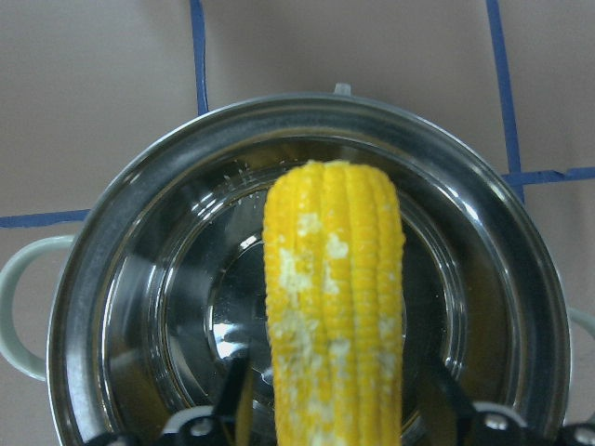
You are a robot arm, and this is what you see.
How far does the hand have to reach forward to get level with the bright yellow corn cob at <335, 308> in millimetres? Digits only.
6
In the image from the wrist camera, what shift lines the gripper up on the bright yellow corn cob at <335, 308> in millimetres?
right 1, up 25
